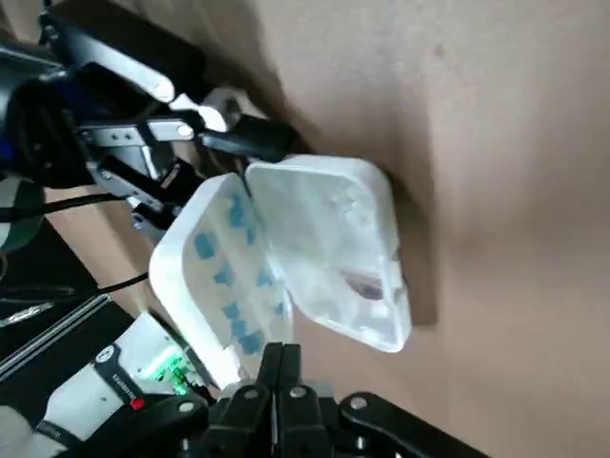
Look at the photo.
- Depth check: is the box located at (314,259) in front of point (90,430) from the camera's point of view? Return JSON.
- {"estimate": true}
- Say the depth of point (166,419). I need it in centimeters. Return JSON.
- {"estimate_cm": 9.7}
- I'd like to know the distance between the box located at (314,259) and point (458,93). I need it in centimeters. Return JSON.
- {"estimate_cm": 10.6}
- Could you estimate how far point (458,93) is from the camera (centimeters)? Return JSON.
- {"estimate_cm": 11.2}
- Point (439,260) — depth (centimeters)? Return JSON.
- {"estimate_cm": 15.8}
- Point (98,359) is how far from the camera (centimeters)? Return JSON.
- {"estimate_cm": 72.5}
